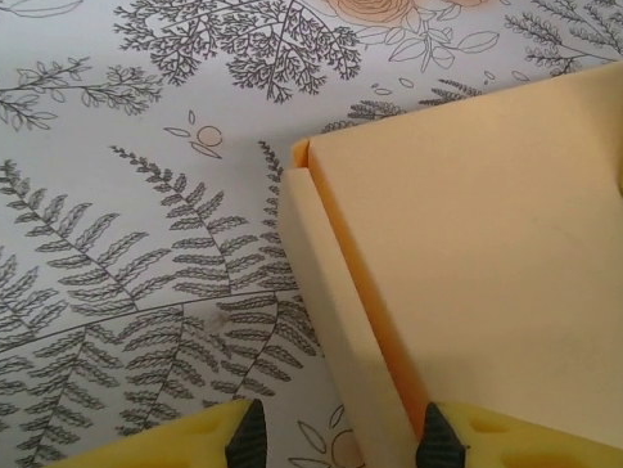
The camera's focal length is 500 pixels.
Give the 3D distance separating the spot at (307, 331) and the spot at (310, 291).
1.6cm
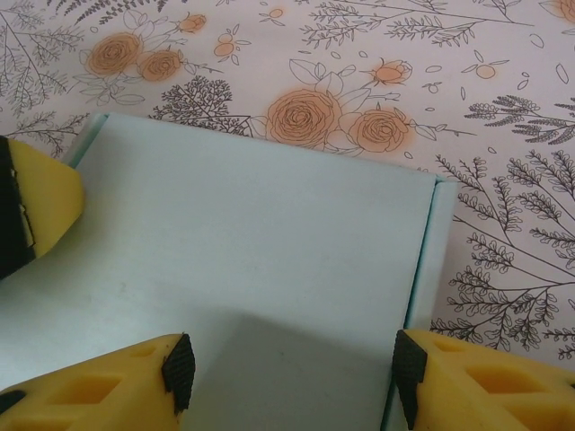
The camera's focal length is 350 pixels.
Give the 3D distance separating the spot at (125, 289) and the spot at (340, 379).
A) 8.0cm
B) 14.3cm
A
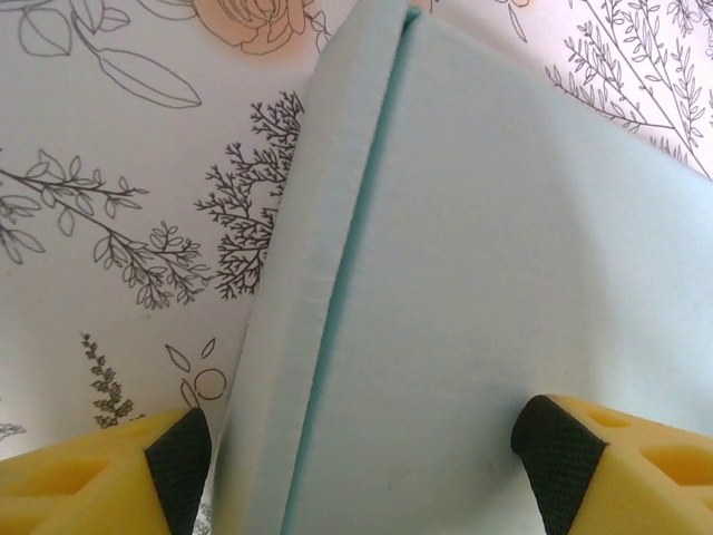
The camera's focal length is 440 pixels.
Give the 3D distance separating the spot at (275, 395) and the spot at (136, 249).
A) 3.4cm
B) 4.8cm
B
